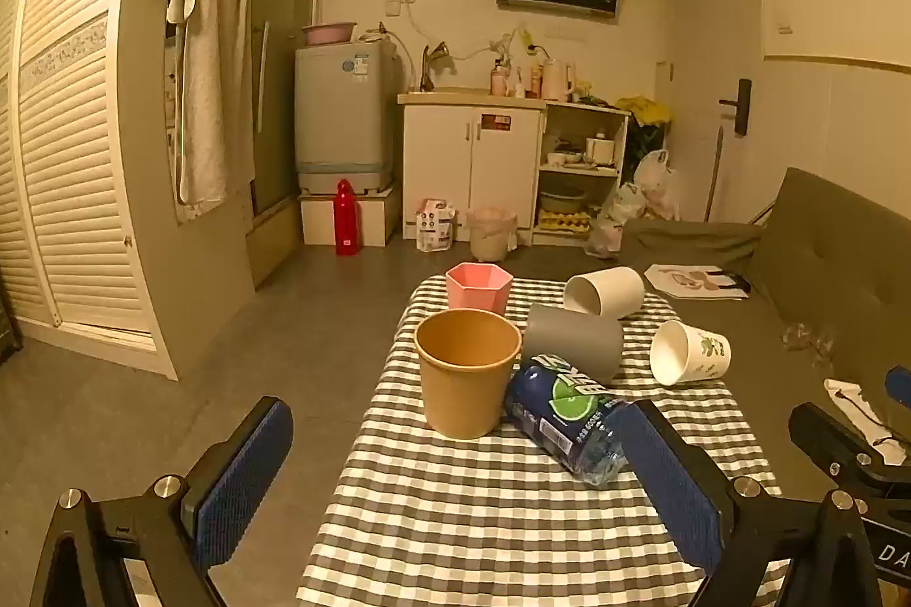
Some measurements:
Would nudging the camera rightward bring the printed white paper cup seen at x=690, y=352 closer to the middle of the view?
Yes.
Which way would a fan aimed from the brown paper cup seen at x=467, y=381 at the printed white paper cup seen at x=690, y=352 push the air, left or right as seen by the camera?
Right.
